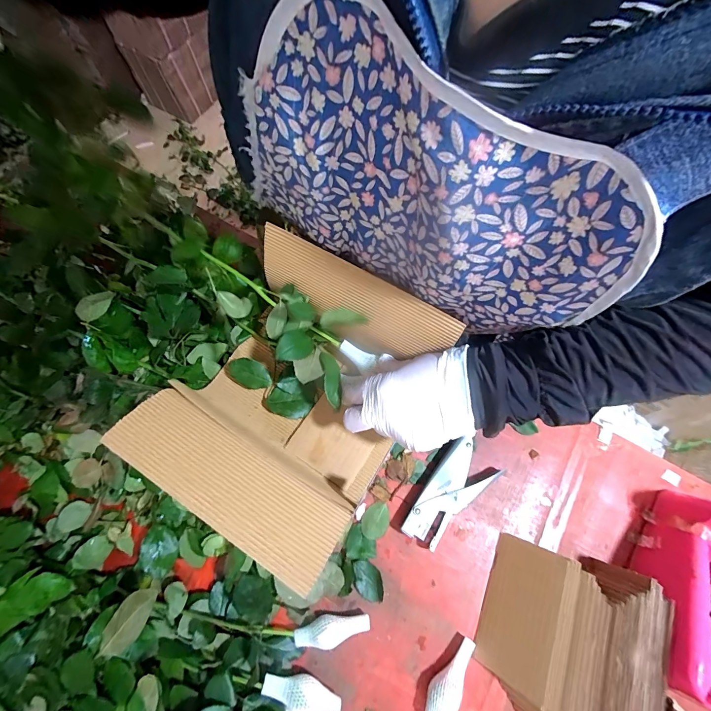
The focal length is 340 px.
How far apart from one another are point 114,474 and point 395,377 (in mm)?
394

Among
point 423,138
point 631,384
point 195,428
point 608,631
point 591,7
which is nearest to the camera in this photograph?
point 591,7

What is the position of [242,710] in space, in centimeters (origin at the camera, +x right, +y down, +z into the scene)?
(-11.8, 37.1, 35.8)

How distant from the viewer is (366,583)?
424 millimetres

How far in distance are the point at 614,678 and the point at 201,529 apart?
47.1cm

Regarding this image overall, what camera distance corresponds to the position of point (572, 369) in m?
0.251

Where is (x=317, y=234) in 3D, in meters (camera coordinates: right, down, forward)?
(-0.035, -0.111, 0.315)

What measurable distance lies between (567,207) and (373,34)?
0.428ft

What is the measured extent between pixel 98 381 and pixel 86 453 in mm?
127

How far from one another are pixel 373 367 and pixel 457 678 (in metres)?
0.355

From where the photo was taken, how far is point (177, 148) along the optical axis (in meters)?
1.634

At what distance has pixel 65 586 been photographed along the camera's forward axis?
392 millimetres

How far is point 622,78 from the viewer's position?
0.133m

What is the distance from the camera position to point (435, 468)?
45.8 centimetres

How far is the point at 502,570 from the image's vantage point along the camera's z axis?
0.420m

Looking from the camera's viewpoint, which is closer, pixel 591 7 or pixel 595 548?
pixel 591 7

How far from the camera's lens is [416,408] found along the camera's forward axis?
0.938 ft

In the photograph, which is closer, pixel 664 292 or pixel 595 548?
pixel 664 292

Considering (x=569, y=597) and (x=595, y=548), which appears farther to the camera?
(x=595, y=548)

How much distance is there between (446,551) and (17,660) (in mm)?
481

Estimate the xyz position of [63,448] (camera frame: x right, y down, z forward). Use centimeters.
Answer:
(-38.9, 12.4, 45.7)

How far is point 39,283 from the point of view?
465mm

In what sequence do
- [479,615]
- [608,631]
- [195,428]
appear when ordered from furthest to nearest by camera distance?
[479,615] → [608,631] → [195,428]
